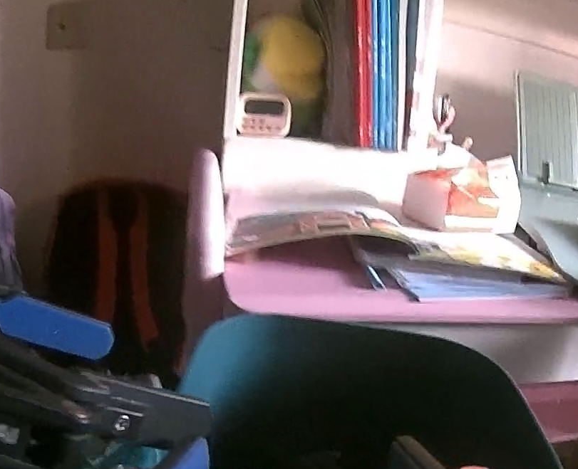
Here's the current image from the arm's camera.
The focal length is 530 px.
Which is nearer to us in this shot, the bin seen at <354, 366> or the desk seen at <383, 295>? Looks like the bin.
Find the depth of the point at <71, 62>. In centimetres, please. Estimated at 86.0 cm.
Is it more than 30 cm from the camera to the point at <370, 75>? Yes
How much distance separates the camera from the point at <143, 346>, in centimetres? The camera is 88.0 cm from the point at <143, 346>.
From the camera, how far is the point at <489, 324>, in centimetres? Looks like 47.5 cm.
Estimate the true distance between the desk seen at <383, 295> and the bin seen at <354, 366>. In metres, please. Approximately 0.091 m.
